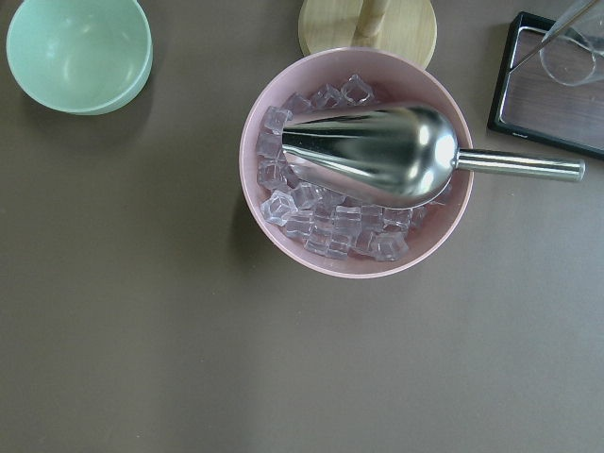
[request] Tell me the distance from the viewpoint to pixel x=362, y=242. Answer in mm. Digits only.
[reply] 401
[request] How far is pixel x=362, y=242 from pixel x=399, y=184 in mm? Digits only.
[reply] 69
[request] camera to pixel x=104, y=263 distance pls
Answer in mm. Digits only.
[reply] 443
[request] I want to know how far pixel x=399, y=184 is from the camera. Answer in mm. Digits only.
[reply] 359
[request] does pixel x=151, y=425 exceed 300 mm in distance from the camera
[reply] yes
